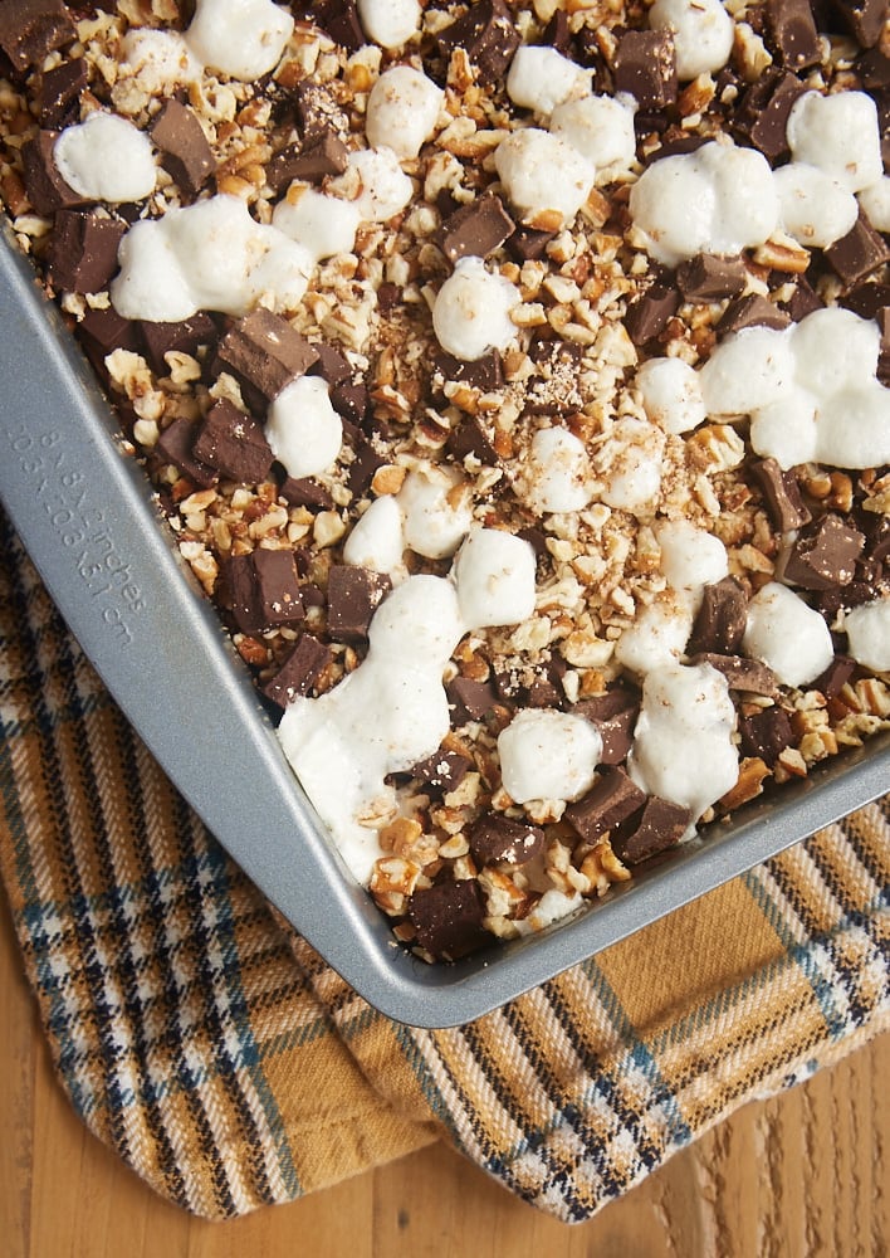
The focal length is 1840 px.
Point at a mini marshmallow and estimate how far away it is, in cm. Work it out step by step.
Location: (787, 635)
Opposite edges: (757, 591), (816, 676)
Size in the image = sqrt((816 - 757)^2 + (676 - 591)^2) = 103 px
True size: about 1.6 cm
Depth = focal length * true size / size in the image = 1840 * 1.6 / 103 = 28.6 cm
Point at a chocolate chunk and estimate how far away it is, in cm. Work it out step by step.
Location: (265, 352)
Opposite edges: (221, 340), (309, 366)
Size in the image = sqrt((309 - 221)^2 + (366 - 340)^2) = 92 px
True size: about 1.4 cm
Depth = focal length * true size / size in the image = 1840 * 1.4 / 92 = 28.0 cm
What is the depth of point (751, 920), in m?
0.31
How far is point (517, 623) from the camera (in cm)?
28.4
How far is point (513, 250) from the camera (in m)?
0.29
